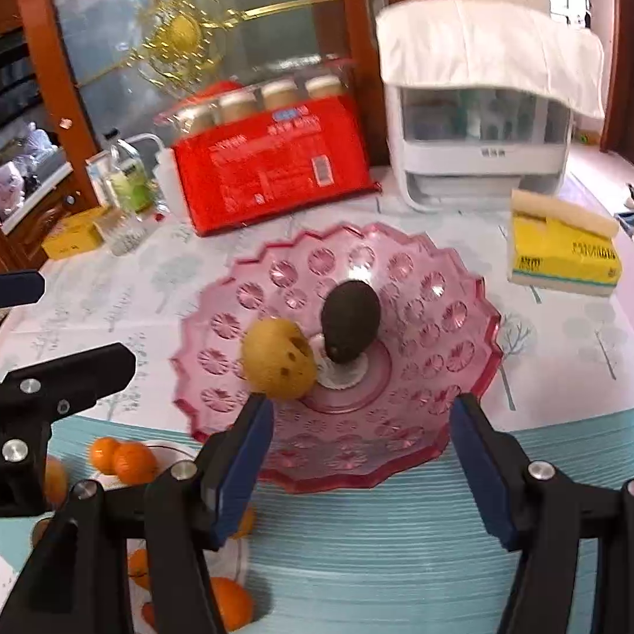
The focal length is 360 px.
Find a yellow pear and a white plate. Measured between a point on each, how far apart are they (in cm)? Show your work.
Yellow pear: at (279, 360), depth ~ 27.4 cm
White plate: at (167, 453), depth ~ 28.6 cm
Offset across the image ~ 15.8 cm
Depth offset = 28.6 - 27.4 = 1.2 cm
Total distance = sqrt(offset across the image**2 + depth offset**2) = sqrt(15.8**2 + 1.2**2) = 15.8 cm
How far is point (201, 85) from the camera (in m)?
0.536
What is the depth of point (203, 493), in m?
0.067
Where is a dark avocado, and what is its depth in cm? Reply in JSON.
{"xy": [350, 321], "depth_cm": 31.7}
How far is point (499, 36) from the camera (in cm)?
30.8
